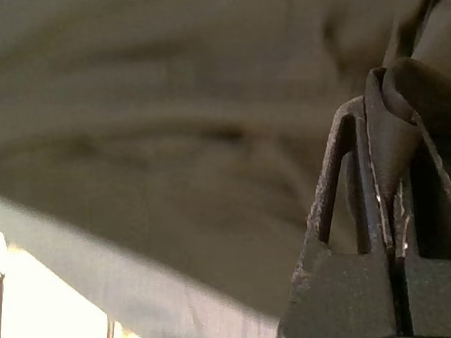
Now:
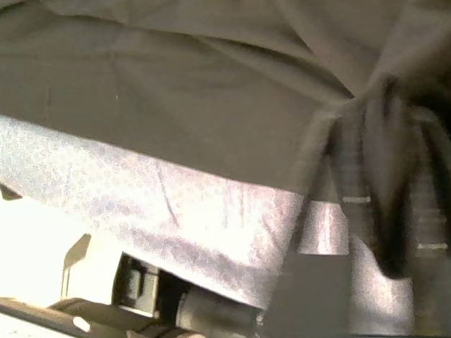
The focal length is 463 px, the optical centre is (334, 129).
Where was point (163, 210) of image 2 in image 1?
[189, 320]
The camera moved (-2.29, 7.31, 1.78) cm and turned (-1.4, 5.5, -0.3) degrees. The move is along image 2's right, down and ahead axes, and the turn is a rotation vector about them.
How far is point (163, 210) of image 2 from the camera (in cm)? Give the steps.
Same point in image 1: (189, 320)
Lens distortion: small
Corrected for the turn = (189, 320) rotated by (1.4, -5.5, 0.3) degrees = (139, 313)
Parallax in y = 313 - 210 = 103 px
Pixels from centre = 313 - 129 = 184 px
Depth = (focal length · move down - pixels from centre · move ahead) / parallax = (463 · 7.31 - 184 · 1.78) / 103 = (3384.53 - 327.52) / 103 = 3057.01 / 103 = 29.7 cm
